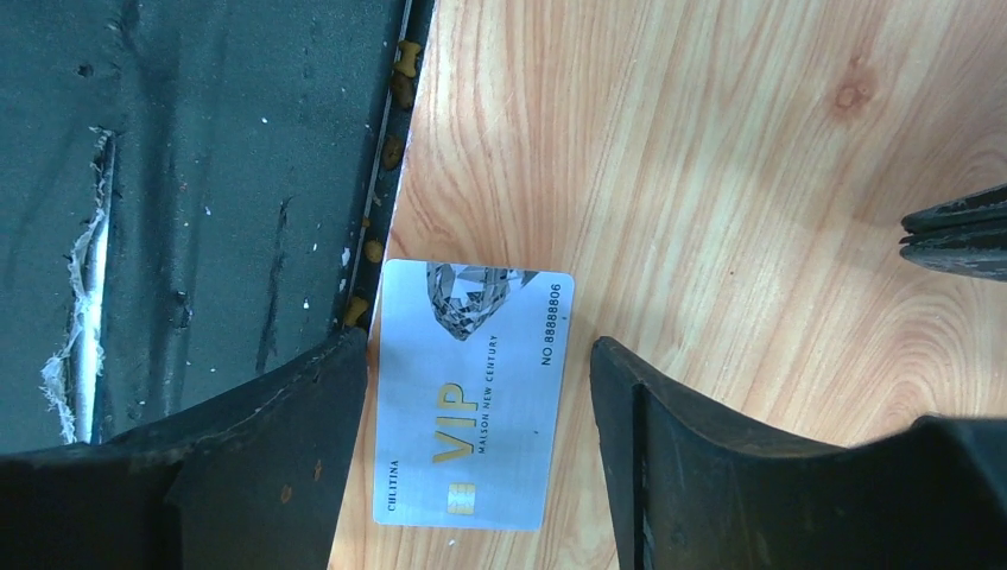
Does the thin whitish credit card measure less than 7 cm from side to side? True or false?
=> true
